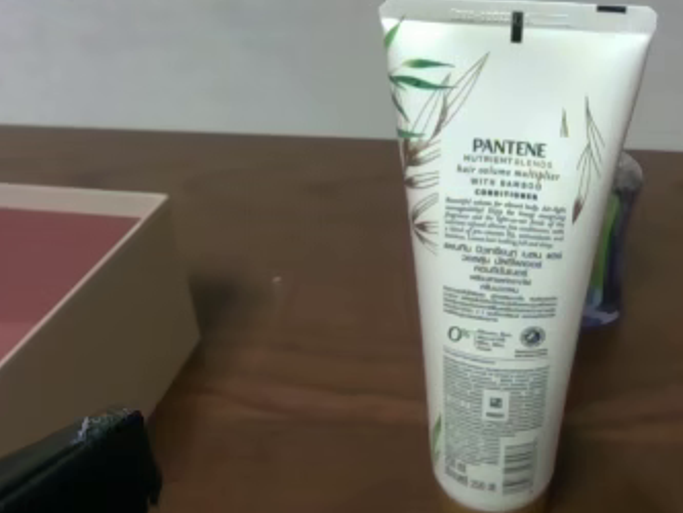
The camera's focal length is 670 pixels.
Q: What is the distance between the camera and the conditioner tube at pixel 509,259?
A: The conditioner tube at pixel 509,259 sits about 20 centimetres away.
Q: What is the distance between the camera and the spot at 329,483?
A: The spot at 329,483 sits about 31 centimetres away.
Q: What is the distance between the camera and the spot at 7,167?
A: The spot at 7,167 sits about 62 centimetres away.
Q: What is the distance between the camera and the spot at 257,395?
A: The spot at 257,395 sits about 36 centimetres away.
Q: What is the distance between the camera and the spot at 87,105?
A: The spot at 87,105 sits about 68 centimetres away.
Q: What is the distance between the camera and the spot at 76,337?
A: The spot at 76,337 sits about 29 centimetres away.
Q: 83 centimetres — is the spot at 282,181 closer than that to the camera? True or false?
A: true
